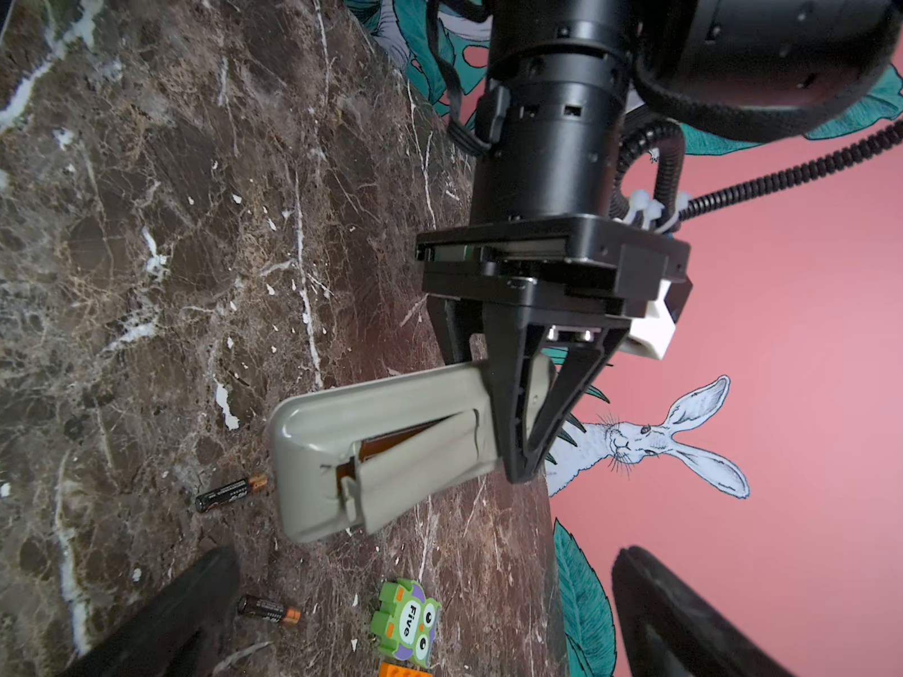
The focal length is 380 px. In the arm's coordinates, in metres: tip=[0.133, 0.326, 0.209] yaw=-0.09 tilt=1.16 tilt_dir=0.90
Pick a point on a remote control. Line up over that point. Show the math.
Remote control: at (384, 457)
Spot straight below the gripper: (133, 546)
Offset right in the picture ≈ 0.015 m
Offset up in the picture ≈ 0.028 m
Picture right, in the arm's axes = (cos(yaw), sin(yaw)) = (cos(-0.09), sin(-0.09)) = (0.996, -0.090)
Picture up, in the arm's axes = (-sin(yaw), cos(yaw)) = (0.090, 0.996)
Move = offset right × picture right + offset up × picture up = 0.015 × (0.996, -0.090) + 0.028 × (0.090, 0.996) = (0.017, 0.027) m
New position = tip + move = (0.133, 0.326) + (0.017, 0.027) = (0.150, 0.353) m
Length of the move = √(0.017² + 0.027²) = 0.032 m
Already lined up (within 0.02 m)? 0.032 ≥ 0.02, so no
